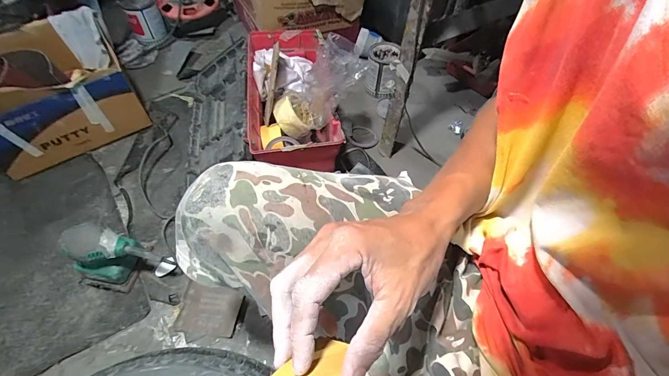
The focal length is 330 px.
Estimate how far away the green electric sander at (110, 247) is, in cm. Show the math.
Edges: (58, 241), (175, 259)
Real span ≈ 23.0 cm
Span in the image = √((175 - 58)² + (259 - 241)²) = 118 px
Distance from the camera = focal length · real span / span in the image = 330 · 23.0 / 118 = 64.3 cm
